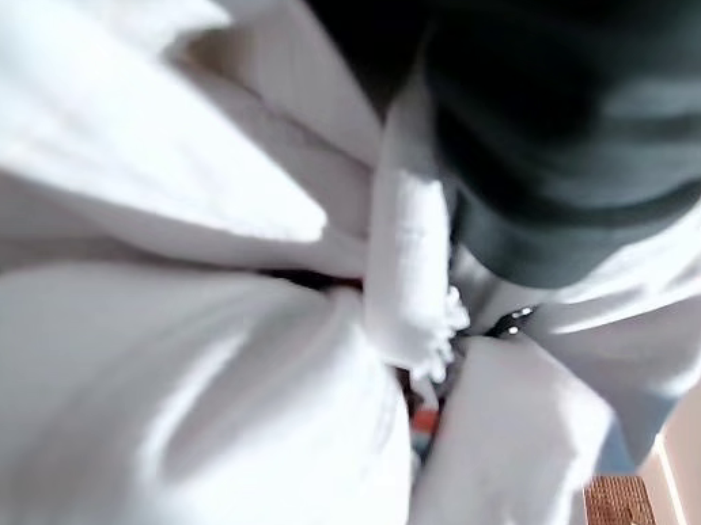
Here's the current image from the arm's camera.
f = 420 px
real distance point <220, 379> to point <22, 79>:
5.4 cm.
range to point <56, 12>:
6.0 cm.
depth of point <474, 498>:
10.3 cm.
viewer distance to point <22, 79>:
6.1 cm.
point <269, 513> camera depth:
7.3 cm.
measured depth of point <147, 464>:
6.1 cm.
